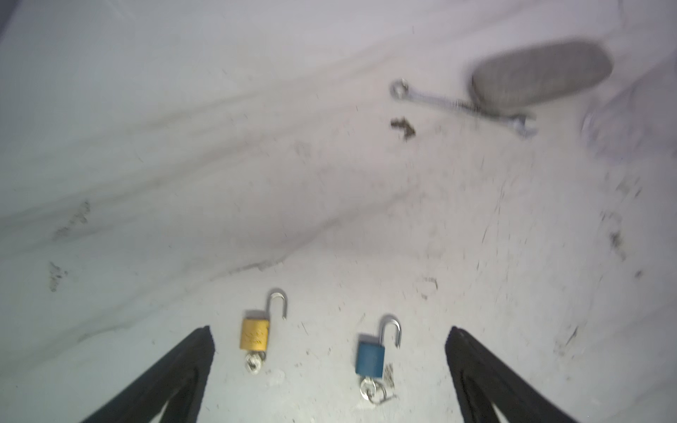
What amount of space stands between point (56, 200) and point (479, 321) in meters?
0.459

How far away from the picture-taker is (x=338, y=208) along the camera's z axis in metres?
0.262

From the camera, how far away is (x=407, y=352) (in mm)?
228

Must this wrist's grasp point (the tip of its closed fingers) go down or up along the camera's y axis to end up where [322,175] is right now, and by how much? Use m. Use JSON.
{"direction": "up", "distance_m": 0.086}

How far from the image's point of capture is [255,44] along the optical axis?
317mm

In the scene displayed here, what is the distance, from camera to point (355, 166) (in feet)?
0.904

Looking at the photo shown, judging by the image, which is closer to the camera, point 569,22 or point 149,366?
point 149,366

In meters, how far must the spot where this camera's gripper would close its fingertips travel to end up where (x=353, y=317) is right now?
0.151

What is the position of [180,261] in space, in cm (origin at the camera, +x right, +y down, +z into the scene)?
(-15.6, 5.1, 24.5)

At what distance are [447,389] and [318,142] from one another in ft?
0.878

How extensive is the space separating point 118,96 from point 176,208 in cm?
16.3

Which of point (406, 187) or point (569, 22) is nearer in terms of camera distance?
point (406, 187)

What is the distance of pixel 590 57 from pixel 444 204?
24.0cm

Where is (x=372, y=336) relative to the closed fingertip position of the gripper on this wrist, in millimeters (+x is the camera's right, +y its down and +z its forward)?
(39, 65, 137)

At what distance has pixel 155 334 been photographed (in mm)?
227

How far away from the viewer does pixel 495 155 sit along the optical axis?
28.3cm

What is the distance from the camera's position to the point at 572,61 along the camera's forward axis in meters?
0.276

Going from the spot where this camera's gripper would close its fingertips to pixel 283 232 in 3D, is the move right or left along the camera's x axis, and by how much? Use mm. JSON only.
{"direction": "left", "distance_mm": 52}

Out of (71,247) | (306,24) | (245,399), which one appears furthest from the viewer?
(306,24)

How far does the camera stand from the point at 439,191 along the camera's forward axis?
270mm

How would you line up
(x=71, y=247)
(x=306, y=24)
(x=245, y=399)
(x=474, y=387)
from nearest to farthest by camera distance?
(x=474, y=387)
(x=245, y=399)
(x=71, y=247)
(x=306, y=24)

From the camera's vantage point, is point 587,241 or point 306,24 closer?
point 587,241

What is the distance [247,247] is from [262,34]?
0.268 m

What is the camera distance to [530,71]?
270 mm

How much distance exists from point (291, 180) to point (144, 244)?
0.164m

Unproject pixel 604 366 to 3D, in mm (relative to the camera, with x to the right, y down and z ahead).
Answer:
(262, 142, 229)

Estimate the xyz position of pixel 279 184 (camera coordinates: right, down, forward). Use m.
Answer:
(-0.059, -0.025, 0.268)
